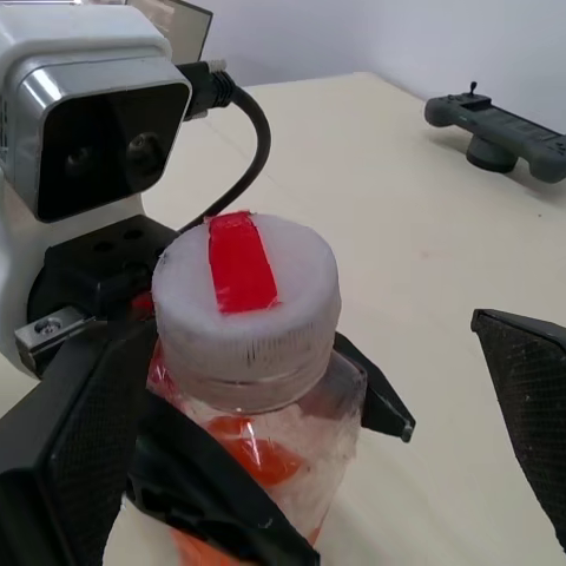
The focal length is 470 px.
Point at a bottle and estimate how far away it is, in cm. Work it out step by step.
Position in the image: (252, 401)
Edges: (206, 431), (338, 293)
Apparent span = √((338 − 206)² + (431 − 293)²) = 191 px
True span ≈ 4.3 cm
Depth = focal length × true span / apparent span = 470 × 4.3 / 191 = 10.6 cm
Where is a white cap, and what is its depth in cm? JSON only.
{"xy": [245, 305], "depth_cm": 8.9}
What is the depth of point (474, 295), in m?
0.40
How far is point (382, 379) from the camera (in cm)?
13.1
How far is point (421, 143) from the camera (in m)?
0.63
